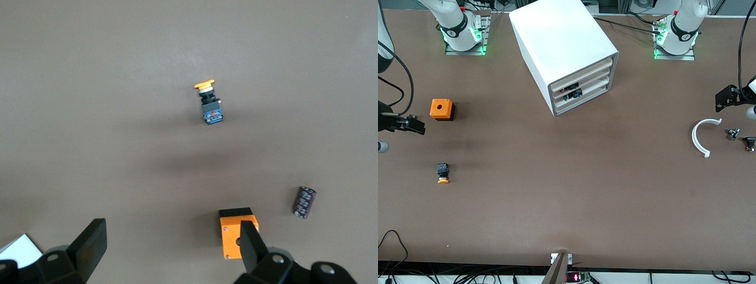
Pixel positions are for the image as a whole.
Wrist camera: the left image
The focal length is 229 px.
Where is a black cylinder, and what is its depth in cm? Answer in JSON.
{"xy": [304, 202], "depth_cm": 47.8}
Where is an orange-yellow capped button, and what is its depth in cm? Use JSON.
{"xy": [209, 103], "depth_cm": 43.0}
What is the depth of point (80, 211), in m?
0.517
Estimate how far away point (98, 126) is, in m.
0.470
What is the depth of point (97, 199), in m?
0.509
